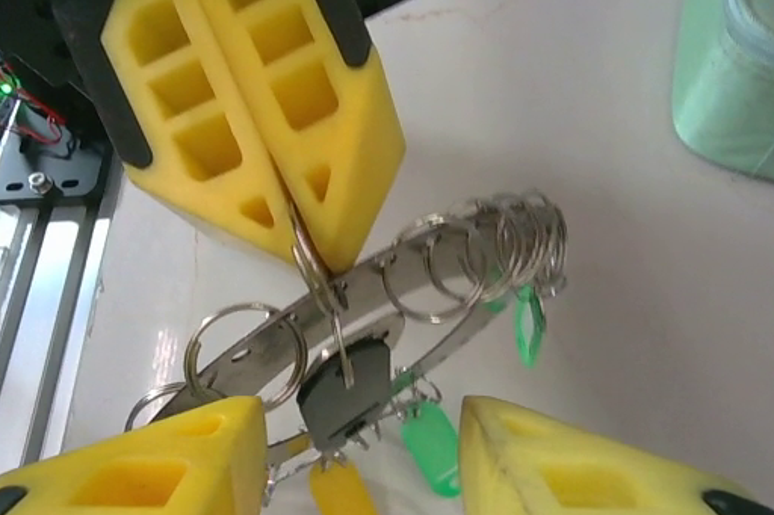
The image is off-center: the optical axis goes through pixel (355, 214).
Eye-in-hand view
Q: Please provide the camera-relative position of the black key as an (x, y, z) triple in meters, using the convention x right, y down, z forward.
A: (-0.003, 0.037, 0.120)
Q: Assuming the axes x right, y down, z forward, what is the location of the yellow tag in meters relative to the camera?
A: (-0.005, 0.130, 0.257)
